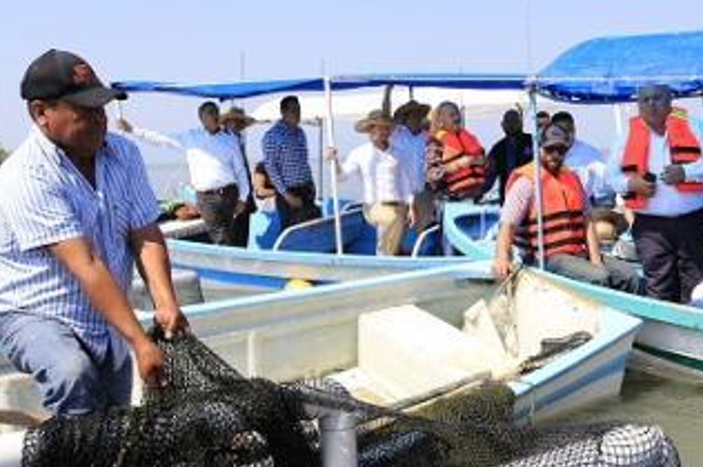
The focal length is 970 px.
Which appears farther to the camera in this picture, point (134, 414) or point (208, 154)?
point (208, 154)

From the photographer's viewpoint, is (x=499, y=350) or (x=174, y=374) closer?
(x=174, y=374)

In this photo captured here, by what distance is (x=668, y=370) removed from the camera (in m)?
6.97

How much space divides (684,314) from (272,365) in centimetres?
289

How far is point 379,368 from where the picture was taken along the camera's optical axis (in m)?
6.56

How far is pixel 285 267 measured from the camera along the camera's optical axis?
10.7m

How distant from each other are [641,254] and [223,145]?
19.6ft

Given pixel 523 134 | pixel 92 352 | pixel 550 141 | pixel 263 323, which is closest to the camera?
pixel 92 352

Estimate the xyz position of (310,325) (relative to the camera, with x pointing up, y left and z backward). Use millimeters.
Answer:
(-617, 270, -6507)

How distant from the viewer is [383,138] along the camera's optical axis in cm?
1053

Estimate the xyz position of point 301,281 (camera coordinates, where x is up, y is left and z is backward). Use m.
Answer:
(-0.52, 0.53, -10.56)

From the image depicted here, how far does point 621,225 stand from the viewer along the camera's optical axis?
33.2 ft

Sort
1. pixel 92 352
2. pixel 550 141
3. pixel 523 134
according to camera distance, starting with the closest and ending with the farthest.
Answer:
1. pixel 92 352
2. pixel 550 141
3. pixel 523 134

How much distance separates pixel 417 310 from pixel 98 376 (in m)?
3.56

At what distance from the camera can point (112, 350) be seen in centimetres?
366

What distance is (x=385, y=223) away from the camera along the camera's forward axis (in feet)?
35.4

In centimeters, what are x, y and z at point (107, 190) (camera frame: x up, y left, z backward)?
(15, 87, -367)

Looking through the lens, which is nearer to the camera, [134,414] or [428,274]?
[134,414]

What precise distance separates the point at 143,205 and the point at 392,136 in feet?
22.8

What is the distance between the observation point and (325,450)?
2.98m

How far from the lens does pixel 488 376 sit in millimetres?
5335

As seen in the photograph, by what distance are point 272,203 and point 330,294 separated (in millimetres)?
6460

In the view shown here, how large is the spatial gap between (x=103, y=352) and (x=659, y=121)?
15.8ft
